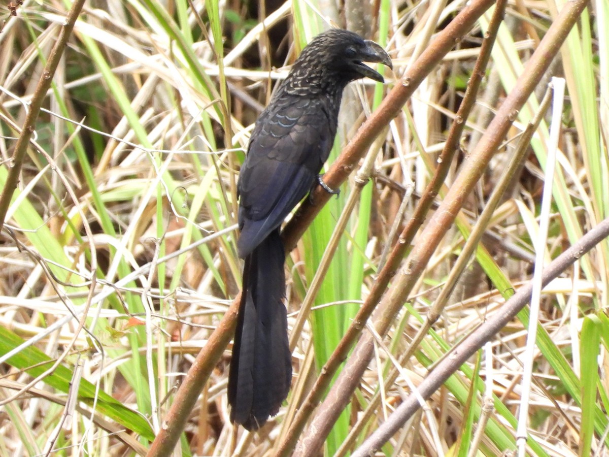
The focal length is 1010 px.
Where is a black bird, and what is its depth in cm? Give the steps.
Location: (274, 200)
Endpoints: (237, 422), (326, 32)
Size in the image = sqrt((326 - 237)^2 + (422 - 32)^2) = 400 px
Actual size ≈ 31.0 cm
Depth = focal length * actual size / size in the image = 1010 * 31.0 / 400 = 78.3 cm
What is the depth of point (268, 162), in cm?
80.3
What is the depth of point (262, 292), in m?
0.710
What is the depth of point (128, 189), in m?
1.022
